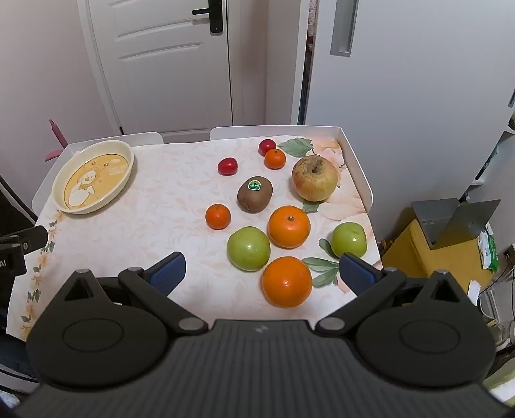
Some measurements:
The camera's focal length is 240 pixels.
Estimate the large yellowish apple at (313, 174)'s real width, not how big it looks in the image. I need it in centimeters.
Roughly 7.0 cm.

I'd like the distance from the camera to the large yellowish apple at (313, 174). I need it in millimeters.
Roughly 355 mm.

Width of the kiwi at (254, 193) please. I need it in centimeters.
Roughly 4.8 cm.

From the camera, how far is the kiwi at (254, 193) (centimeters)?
Roughly 35.5 cm.

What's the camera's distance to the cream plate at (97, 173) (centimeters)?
Roughly 42.3 cm.

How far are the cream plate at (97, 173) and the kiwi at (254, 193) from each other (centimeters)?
Roughly 34.7 cm.

